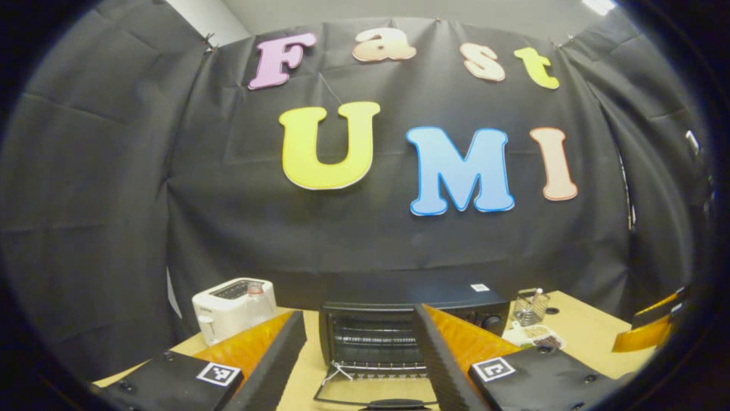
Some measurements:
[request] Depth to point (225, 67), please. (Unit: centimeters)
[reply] 84.0 cm.
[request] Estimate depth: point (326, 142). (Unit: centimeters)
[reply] 78.3 cm.
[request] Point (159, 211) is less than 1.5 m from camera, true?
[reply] Yes.
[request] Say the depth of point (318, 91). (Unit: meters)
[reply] 0.803 m.
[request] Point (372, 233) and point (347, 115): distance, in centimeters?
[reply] 45.6 cm.
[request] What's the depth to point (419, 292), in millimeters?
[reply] 462 mm.
